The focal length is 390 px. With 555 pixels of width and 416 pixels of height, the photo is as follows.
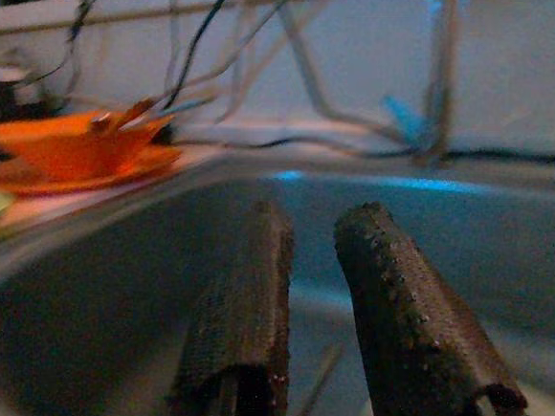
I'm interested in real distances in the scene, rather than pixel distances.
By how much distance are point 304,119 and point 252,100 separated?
8.6 cm

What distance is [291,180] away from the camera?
0.46 m

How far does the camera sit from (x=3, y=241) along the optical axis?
11.63 inches

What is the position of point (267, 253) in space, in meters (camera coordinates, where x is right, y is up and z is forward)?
(-0.002, -0.009, 0.074)

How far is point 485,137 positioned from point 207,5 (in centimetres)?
40.4

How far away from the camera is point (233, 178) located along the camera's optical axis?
0.46 m

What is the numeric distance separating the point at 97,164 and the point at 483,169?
42.8 cm

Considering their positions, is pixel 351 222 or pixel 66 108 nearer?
pixel 351 222

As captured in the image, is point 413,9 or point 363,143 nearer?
point 413,9

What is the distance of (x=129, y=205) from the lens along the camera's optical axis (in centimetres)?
37.7

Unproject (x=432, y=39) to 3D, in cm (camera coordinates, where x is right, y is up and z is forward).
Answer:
(17.6, 19.2, 42.4)

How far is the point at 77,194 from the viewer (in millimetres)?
407

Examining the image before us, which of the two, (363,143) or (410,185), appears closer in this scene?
(410,185)

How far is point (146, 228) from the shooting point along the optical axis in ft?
1.23

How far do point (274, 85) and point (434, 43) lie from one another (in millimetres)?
217

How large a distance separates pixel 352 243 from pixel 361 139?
427mm

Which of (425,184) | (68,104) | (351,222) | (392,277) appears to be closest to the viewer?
(392,277)

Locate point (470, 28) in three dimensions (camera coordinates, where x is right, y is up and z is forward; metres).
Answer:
(0.214, 0.200, 0.411)

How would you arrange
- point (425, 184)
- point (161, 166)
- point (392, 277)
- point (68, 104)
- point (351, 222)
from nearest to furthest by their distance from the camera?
1. point (392, 277)
2. point (351, 222)
3. point (425, 184)
4. point (161, 166)
5. point (68, 104)

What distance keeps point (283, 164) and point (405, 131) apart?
0.508ft

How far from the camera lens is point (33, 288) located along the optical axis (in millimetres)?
270

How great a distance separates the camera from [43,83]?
0.74 meters

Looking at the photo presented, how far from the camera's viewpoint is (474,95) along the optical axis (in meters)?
0.43
